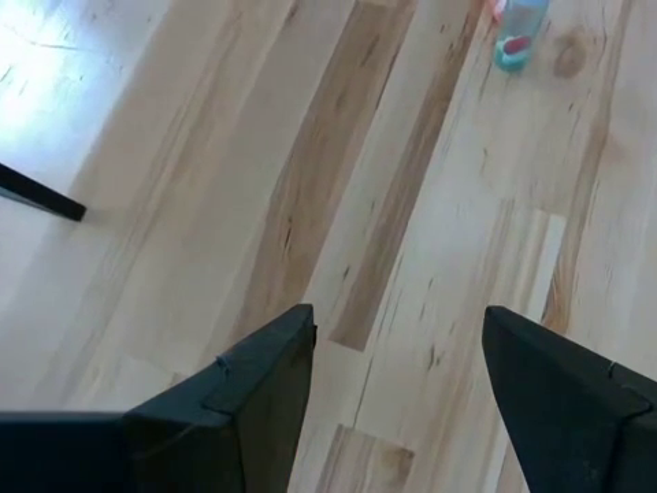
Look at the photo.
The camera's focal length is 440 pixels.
> Is the surface at [4, 29] more distant from the camera than 200 millimeters?
A: Yes
B: No
A
> So how far away from us is the surface at [207, 48] in this picture?
A: 458 millimeters
B: 223 millimeters
C: 320 millimeters
D: 655 millimeters
C
> Depth of the surface at [222, 223] from the viewer?
A: 111 millimeters
B: 176 millimeters
C: 280 millimeters
D: 445 millimeters
C
> What's the spatial distance between the surface at [289, 459] and the surface at [222, 223]?
A: 318 millimeters
B: 481 millimeters
C: 210 millimeters
C
